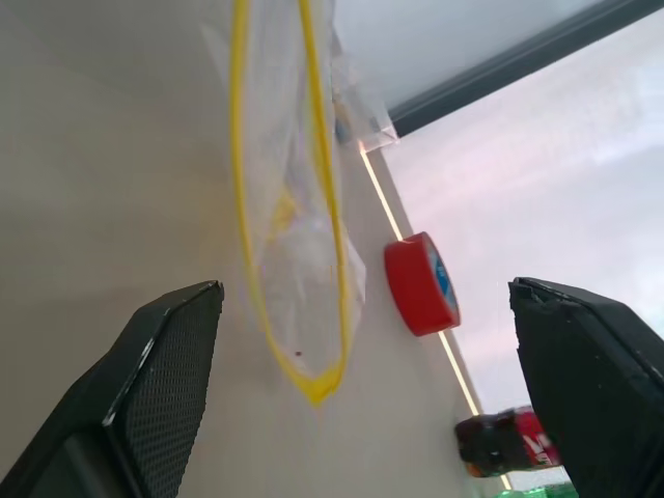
Does the spot at [620, 397] fall at a range of less than 4.7in from the camera? (yes/no)
Yes
the spot at [609, 327] or the spot at [414, 101] nearer to camera
Answer in a sentence.
It's the spot at [609, 327].
Estimate depth: the spot at [512, 83]. Give it in inches. Roughly is fine. Tell me briefly.
Roughly 31in.
Is distance camera to the spot at [548, 90] smaller than 50in? (yes/no)
Yes
Distance of the spot at [572, 74] from the lens? Give it in inches. Roughly is fine. Answer in a sentence.
It's roughly 29in from the lens.
Work out how far the spot at [446, 193] is from the camera's viewpoint. Give it in inches. Roughly is fine. Answer in a sentence.
It's roughly 33in from the lens.
I need the actual distance from the spot at [572, 74] to the spot at [446, 193], not the on-screen one. Give it in inches. Roughly is fine. Tell me briefly.
Somewhere around 12in.
For the log: distance between the spot at [414, 101] and the spot at [512, 83]? Give it in inches. Roughly is fine. Answer in a sentence.
I'd say 7in.
